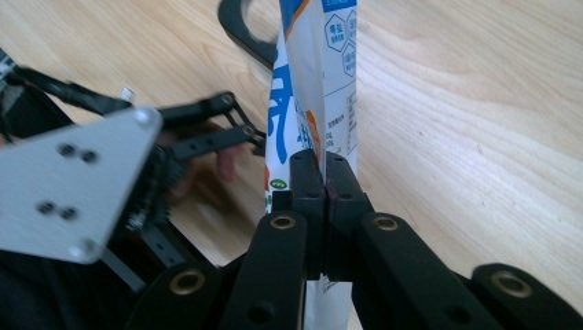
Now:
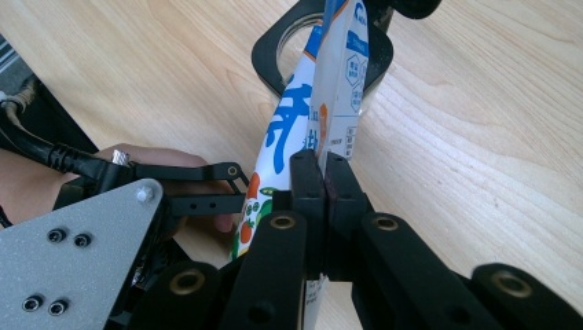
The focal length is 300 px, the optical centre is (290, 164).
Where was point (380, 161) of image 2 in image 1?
[360, 118]
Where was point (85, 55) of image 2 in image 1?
[67, 44]
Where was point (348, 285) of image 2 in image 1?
hidden
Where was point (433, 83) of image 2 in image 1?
[408, 37]
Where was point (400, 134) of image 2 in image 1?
[379, 90]
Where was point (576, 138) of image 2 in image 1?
[555, 77]
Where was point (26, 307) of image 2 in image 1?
moved
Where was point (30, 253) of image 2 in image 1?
moved
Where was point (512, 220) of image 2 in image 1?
[497, 165]
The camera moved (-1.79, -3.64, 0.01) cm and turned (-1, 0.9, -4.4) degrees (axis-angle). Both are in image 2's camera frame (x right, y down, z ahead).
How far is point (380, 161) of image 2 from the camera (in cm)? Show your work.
In image 1: (360, 118)
Lens distortion: small
Without the rotation = (360, 118) rotated by (1, -0.9, 4.4) degrees = (359, 118)
Disparity in y = 118 − 161 = -43 px
Pixels from centre = 118 − 164 = -46 px
Depth = (focal length × move down − pixels from centre × move ahead) ÷ disparity = (300 × (-3.64) − (-46) × 0.01) ÷ (-43) = (-1092 − (-0.46)) ÷ (-43) = -1091.54 ÷ (-43) = 25.4 cm
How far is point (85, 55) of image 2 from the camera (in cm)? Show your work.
In image 1: (67, 44)
Lens distortion: small
Without the rotation = (67, 44) rotated by (1, -0.9, 4.4) degrees = (68, 19)
Disparity in y = 19 − 55 = -36 px
Pixels from centre = 19 − 164 = -145 px
Depth = (focal length × move down − pixels from centre × move ahead) ÷ disparity = (300 × (-3.64) − (-145) × 0.01) ÷ (-36) = (-1092 − (-1.45)) ÷ (-36) = -1090.55 ÷ (-36) = 30.3 cm
